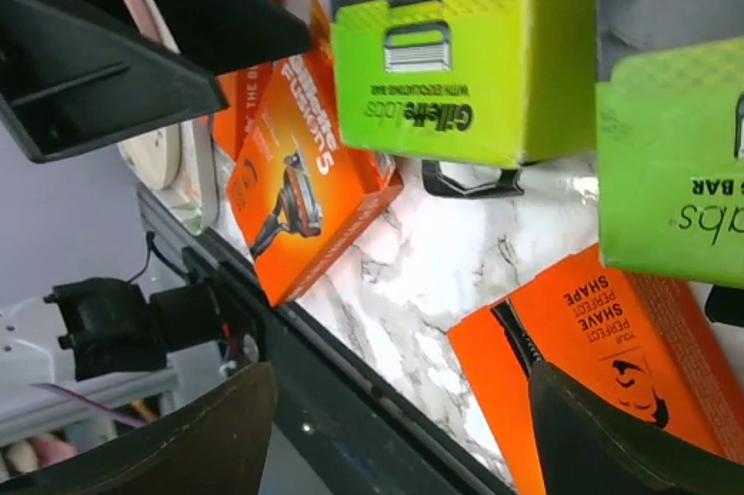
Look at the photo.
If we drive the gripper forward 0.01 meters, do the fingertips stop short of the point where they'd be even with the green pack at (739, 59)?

Yes.

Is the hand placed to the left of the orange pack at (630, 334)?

Yes.

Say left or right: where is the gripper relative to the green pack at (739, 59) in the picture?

Left.

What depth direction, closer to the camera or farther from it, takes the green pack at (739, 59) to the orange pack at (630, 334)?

Farther.

